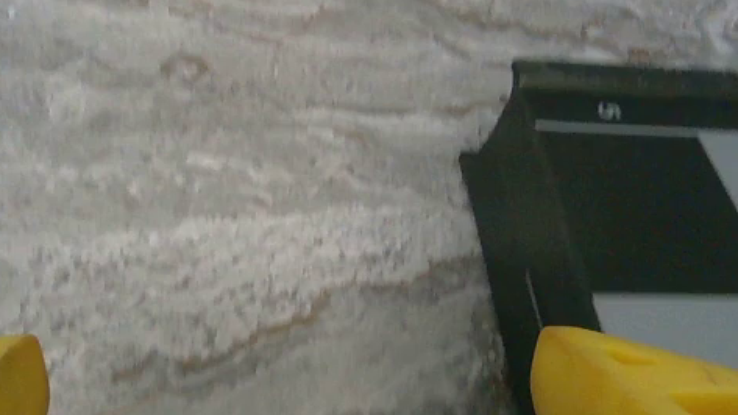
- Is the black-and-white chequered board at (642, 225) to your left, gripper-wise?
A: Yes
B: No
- B
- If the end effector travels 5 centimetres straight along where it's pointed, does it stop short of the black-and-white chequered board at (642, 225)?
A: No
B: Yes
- A
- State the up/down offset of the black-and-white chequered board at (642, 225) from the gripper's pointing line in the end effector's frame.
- 0.2 centimetres up
